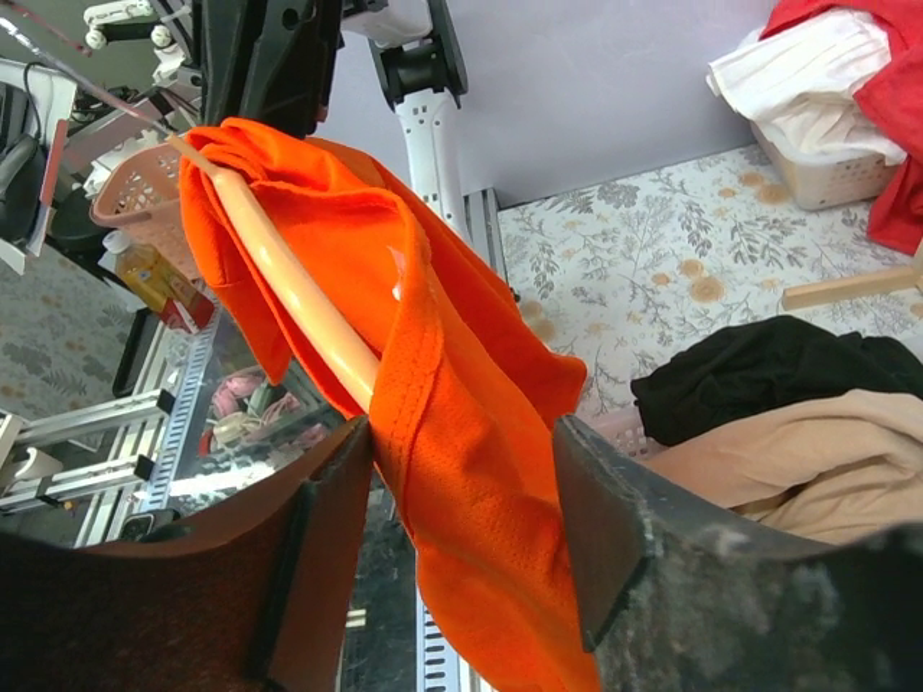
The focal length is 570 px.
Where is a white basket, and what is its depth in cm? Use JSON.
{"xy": [623, 428], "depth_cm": 48.3}
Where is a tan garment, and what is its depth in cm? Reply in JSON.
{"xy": [851, 446], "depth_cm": 34.5}
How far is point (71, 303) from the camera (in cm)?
216.2
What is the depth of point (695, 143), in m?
0.826
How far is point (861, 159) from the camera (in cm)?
60.2
